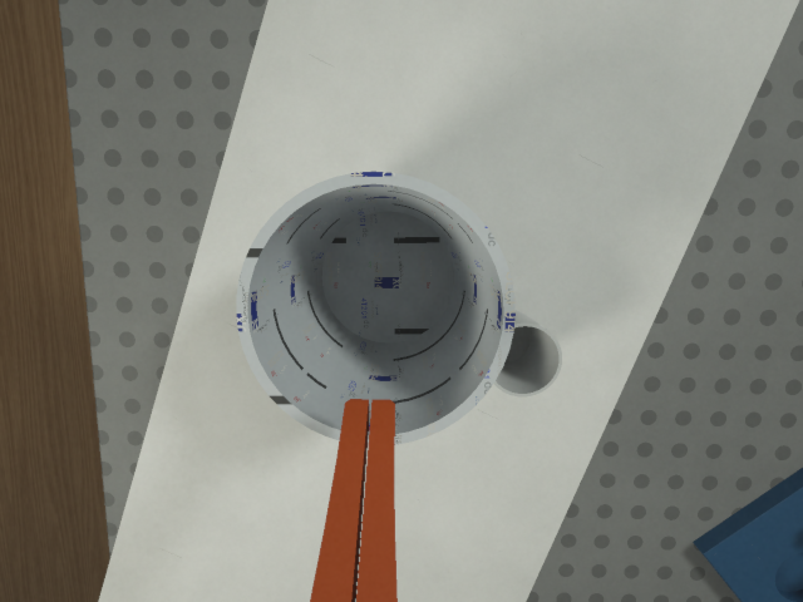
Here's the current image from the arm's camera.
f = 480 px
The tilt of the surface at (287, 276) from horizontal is 87 deg.
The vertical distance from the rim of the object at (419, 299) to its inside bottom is 10.5cm.
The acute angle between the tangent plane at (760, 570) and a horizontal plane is 0 deg.
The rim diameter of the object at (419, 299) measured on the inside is 8.6cm.
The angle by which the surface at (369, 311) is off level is 0 deg.
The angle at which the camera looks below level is 80 deg.
